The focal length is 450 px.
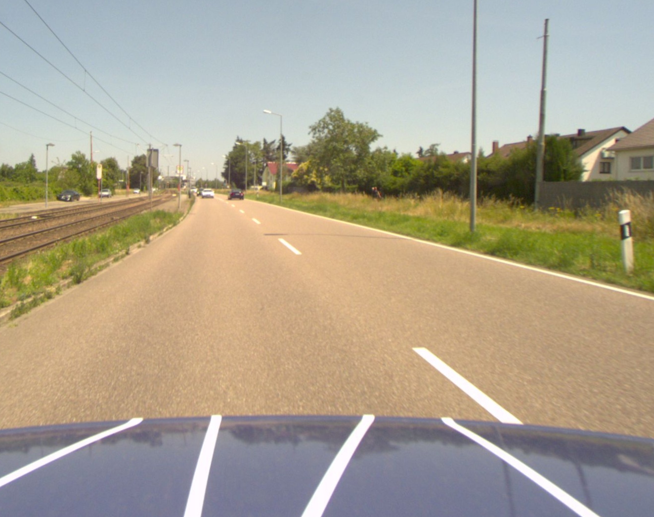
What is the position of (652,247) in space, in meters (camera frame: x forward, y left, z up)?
(12.54, -7.11, 0.41)

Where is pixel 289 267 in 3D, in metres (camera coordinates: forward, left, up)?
(9.32, 0.84, -0.18)

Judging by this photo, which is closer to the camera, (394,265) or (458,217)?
(394,265)

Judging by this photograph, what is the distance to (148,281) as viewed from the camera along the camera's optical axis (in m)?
7.71

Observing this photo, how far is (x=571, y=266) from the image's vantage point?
930 cm

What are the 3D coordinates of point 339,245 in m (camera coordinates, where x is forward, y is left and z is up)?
(13.00, -0.19, 0.39)

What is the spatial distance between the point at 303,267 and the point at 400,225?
386 inches

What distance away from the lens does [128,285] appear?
24.1 ft

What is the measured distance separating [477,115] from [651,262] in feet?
15.9

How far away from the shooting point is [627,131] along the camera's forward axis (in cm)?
6654

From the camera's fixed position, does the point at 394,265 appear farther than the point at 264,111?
No

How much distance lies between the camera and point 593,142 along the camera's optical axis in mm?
66470

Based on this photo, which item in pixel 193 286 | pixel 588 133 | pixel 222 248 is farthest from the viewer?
pixel 588 133

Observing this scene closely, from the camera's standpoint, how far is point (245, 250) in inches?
454

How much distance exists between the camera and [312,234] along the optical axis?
51.0ft

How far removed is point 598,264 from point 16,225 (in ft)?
67.1

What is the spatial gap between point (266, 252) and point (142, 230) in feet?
16.2

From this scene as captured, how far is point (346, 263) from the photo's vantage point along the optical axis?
10.0 meters

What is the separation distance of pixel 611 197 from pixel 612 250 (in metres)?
11.9

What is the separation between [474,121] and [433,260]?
14.8ft

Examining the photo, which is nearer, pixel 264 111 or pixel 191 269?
pixel 191 269

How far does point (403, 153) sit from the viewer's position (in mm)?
66472

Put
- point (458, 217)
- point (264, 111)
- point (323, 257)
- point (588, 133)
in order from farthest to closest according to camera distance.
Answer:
1. point (588, 133)
2. point (264, 111)
3. point (458, 217)
4. point (323, 257)
